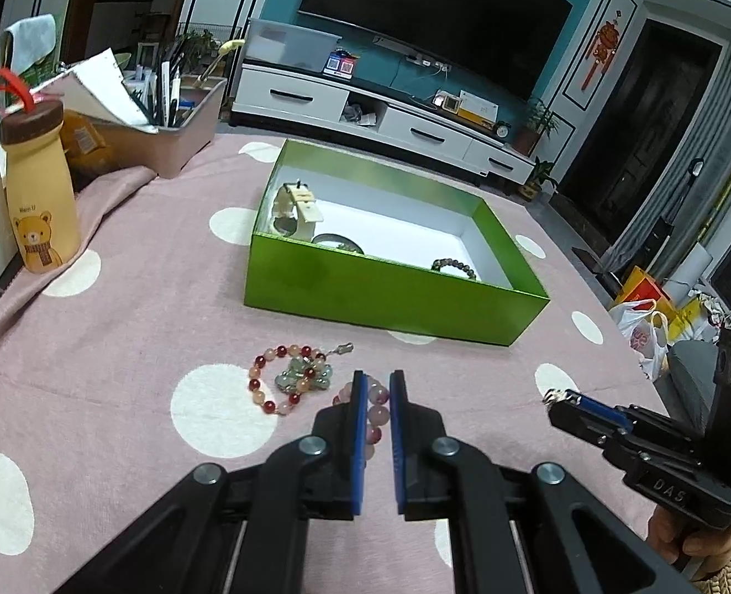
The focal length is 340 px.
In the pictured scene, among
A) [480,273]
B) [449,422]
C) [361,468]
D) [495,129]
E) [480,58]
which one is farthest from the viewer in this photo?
[495,129]

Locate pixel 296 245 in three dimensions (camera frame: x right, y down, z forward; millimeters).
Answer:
(-47, -35, 228)

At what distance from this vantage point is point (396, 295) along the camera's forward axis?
0.886ft

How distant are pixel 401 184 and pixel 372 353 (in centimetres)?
23.8

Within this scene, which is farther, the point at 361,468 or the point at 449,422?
the point at 449,422

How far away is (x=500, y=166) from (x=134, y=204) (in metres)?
2.302

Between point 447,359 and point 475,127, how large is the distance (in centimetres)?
206.3

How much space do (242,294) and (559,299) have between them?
456 mm

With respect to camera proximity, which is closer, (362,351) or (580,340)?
(362,351)

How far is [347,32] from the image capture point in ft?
5.156

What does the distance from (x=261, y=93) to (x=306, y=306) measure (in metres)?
1.712

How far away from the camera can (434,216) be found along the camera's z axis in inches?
17.85

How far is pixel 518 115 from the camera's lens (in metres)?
2.091

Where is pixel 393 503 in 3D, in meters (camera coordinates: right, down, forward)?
(0.017, 0.133, 0.190)

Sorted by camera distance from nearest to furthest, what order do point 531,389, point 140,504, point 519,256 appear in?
1. point 140,504
2. point 531,389
3. point 519,256

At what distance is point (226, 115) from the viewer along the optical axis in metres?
1.617

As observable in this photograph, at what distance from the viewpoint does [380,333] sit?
0.973ft

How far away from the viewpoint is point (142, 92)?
0.303m

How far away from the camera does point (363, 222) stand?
418mm

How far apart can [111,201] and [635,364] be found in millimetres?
764

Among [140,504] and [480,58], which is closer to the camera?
[140,504]

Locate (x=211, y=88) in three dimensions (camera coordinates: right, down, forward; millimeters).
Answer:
(-223, -296, 382)

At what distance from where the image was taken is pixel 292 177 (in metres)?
0.394
